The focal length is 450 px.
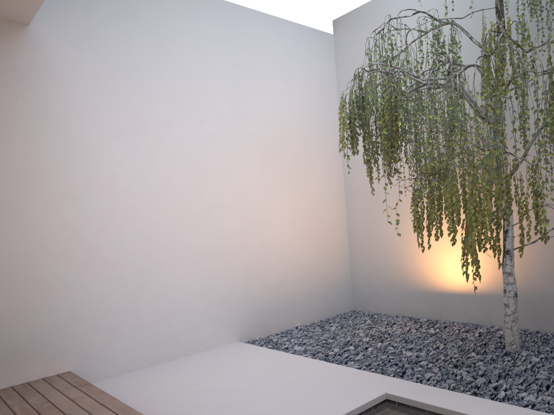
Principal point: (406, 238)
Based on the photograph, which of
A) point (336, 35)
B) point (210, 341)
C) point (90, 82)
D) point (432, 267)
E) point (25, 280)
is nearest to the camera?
point (25, 280)

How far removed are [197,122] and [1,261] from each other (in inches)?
69.1

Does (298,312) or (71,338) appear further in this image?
(298,312)

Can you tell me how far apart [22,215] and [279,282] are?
6.98 ft

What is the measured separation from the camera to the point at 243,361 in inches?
144

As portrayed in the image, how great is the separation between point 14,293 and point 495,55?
3.46 meters

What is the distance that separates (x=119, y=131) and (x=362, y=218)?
247 cm

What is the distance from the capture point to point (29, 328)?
3.14 meters

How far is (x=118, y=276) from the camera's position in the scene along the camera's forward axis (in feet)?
11.7

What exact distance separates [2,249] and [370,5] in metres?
3.86

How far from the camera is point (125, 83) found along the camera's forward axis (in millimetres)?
3609

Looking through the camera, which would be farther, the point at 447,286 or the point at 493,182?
the point at 447,286

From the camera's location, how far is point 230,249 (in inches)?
168

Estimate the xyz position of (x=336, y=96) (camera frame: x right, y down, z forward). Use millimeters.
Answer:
(-827, -1635, 5260)

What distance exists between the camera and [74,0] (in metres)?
3.36

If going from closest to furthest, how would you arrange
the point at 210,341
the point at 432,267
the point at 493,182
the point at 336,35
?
the point at 493,182
the point at 210,341
the point at 432,267
the point at 336,35

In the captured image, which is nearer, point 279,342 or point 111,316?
point 111,316

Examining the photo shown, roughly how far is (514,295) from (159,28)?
3663mm

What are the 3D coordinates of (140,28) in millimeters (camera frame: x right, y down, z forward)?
(-2181, -1705, 3700)

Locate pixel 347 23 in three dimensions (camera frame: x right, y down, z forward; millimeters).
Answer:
(-687, -2399, 5076)

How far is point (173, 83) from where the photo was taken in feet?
12.8

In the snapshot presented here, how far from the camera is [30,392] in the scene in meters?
2.91

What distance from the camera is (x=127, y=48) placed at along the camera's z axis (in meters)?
3.62
